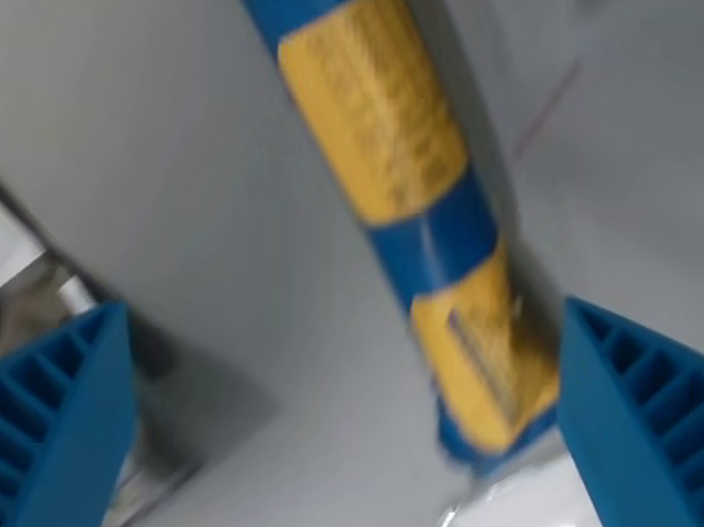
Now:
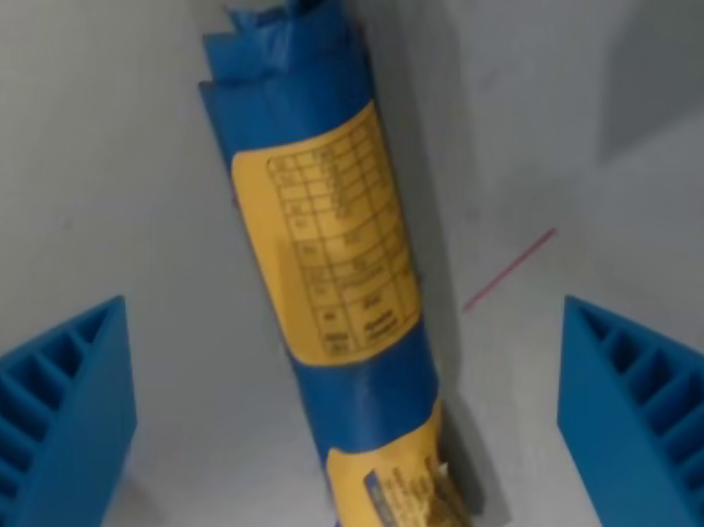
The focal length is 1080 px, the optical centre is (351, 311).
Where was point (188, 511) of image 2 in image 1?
[300, 393]
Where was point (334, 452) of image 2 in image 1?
[415, 301]
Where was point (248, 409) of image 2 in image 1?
[334, 288]
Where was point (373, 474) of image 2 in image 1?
[453, 314]
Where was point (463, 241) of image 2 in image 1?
[497, 93]
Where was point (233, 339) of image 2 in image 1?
[310, 226]
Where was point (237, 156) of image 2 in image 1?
[280, 43]
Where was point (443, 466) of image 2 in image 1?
[516, 304]
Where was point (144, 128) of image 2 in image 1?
[196, 47]
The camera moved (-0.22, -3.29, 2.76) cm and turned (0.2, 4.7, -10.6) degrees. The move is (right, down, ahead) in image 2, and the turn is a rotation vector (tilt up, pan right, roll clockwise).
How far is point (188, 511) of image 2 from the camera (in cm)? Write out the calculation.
Match in image 1: (300, 393)
Lens distortion: small
With the camera's turn undone = (300, 393) rotated by (-0.2, -4.7, 10.6) degrees = (196, 378)
Shift in y = 378 - 511 = -133 px
Pixels from centre = 378 - 311 = 67 px
Depth = (focal length × move down - pixels from centre × move ahead) / shift = (1080 × (-3.29) - 67 × 2.76) / (-133) = (-3553.2 - 184.92) / (-133) = -3738.12 / (-133) = 28.1 cm
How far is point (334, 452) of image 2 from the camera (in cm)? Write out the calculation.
Match in image 1: (415, 301)
Lens distortion: small
With the camera's turn undone = (415, 301) rotated by (-0.2, -4.7, 10.6) degrees = (327, 309)
Shift in y = 309 - 452 = -143 px
Pixels from centre = 309 - 311 = -2 px
Depth = (focal length × move down - pixels from centre × move ahead) / shift = (1080 × (-3.29) - (-2) × 2.76) / (-143) = (-3553.2 - (-5.52)) / (-143) = -3547.68 / (-143) = 24.8 cm
